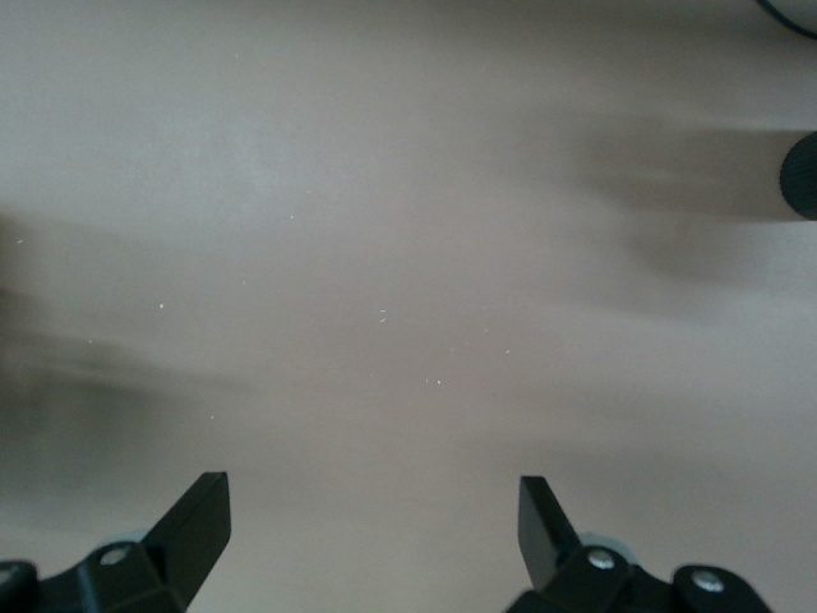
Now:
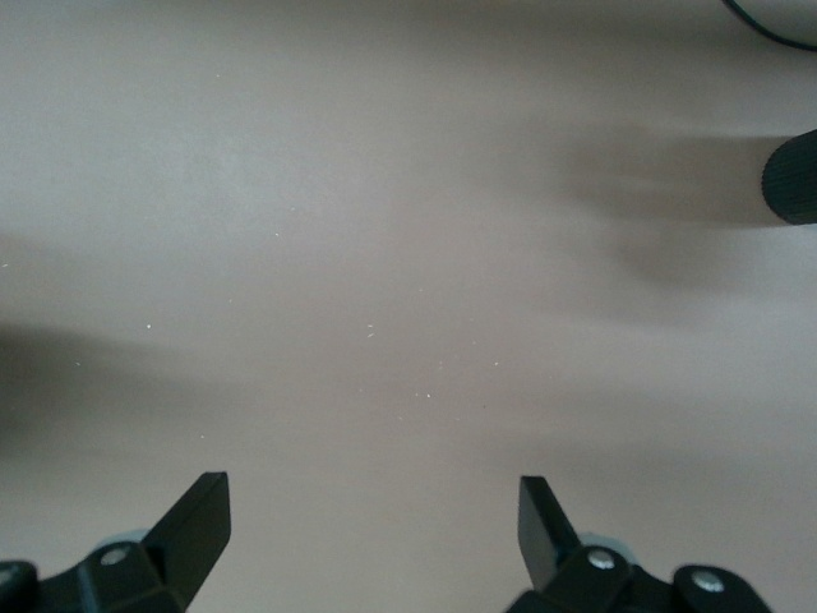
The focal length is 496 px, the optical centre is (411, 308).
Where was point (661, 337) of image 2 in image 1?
[673, 330]
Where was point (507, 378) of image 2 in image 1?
[518, 366]
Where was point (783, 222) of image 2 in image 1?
[800, 217]
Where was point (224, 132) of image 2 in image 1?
[240, 112]
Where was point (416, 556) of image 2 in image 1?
[422, 541]
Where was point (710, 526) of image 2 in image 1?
[715, 519]
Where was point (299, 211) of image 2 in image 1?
[314, 194]
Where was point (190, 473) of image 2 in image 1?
[199, 453]
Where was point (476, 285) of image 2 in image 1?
[490, 273]
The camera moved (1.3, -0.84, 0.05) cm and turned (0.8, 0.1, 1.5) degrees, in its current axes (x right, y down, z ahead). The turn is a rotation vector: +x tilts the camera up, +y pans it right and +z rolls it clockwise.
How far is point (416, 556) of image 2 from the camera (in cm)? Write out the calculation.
In image 1: (422, 541)
Lens distortion: small
Corrected for the turn = (422, 541) rotated by (-0.8, -0.1, -1.5) degrees = (427, 549)
Parallax in x = 427 - 416 = 11 px
Pixels from centre = 427 - 411 = 16 px
Depth = (focal length · move right - pixels from centre · move ahead) / parallax = (496 · 1.3 - 16 · 0.05) / 11 = (644.8 - 0.8) / 11 = 644 / 11 = 58.5 cm
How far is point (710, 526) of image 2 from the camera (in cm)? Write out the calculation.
In image 1: (715, 519)
Lens distortion: small
Corrected for the turn = (715, 519) rotated by (-0.8, -0.1, -1.5) degrees = (721, 519)
Parallax in x = 721 - 710 = 11 px
Pixels from centre = 721 - 411 = 310 px
Depth = (focal length · move right - pixels from centre · move ahead) / parallax = (496 · 1.3 - 310 · 0.05) / 11 = (644.8 - 15.5) / 11 = 629.3 / 11 = 57.2 cm
